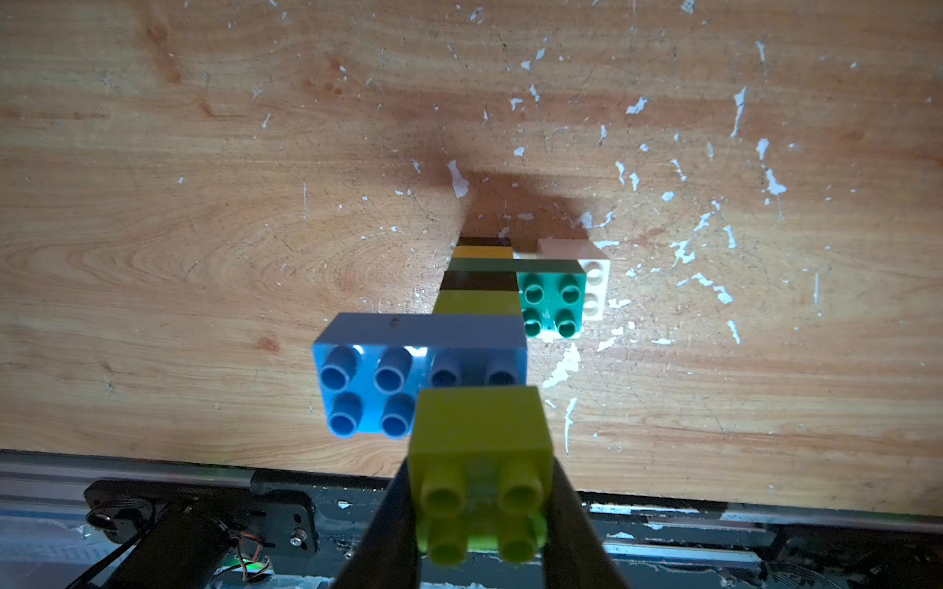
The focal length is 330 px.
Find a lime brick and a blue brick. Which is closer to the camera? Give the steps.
Lime brick: pixel (479, 459), depth ≈ 6.6 cm
Blue brick: pixel (381, 354), depth ≈ 9.5 cm
Depths: 6.6 < 9.5
Answer: lime brick
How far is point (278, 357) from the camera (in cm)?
23.8
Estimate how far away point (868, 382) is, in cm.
22.8
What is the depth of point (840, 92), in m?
0.17
